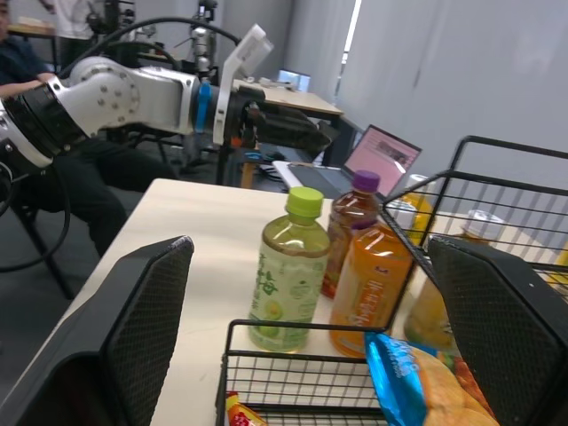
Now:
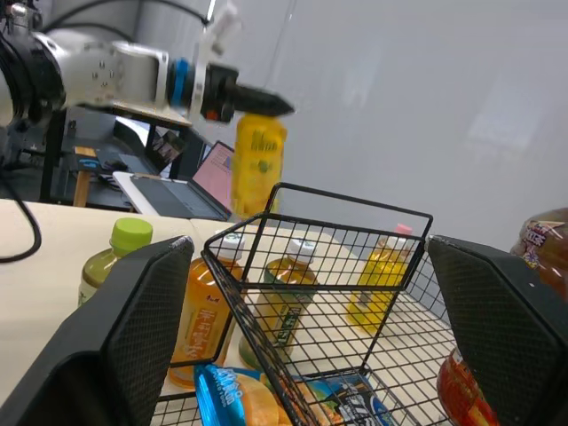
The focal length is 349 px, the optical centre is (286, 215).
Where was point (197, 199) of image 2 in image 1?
[350, 184]
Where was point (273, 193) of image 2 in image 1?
[461, 148]
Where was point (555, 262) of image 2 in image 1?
out of view
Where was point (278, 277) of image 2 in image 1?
hidden
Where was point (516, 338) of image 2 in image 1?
on the gripper
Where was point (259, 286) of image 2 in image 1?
hidden
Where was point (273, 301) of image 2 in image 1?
hidden
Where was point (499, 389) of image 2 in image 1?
on the gripper
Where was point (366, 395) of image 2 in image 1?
out of view
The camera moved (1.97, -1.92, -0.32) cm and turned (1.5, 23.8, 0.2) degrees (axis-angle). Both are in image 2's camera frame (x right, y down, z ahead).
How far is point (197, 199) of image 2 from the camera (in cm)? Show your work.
Same point in image 1: (350, 184)
Lens distortion: small
With the camera's turn undone = (350, 184) rotated by (-1.5, -23.8, -0.2) degrees = (203, 193)
Shift in x = 203 - 197 = 6 px, too small to triangulate
Depth ≈ 125.2 cm
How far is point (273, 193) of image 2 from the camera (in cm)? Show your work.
Same point in image 1: (461, 148)
Lens distortion: small
With the camera's turn undone = (461, 148) rotated by (-1.5, -23.8, -0.2) degrees = (303, 164)
Shift in x = 303 - 273 = 30 px
Pixels from centre = 303 - 286 = 17 px
Depth = (focal length * move right - pixels from centre * move ahead) / shift = (349 * 1.97 - 17 * (-0.32)) / 30 = (687.53 - (-5.44)) / 30 = 692.97 / 30 = 23.1 cm
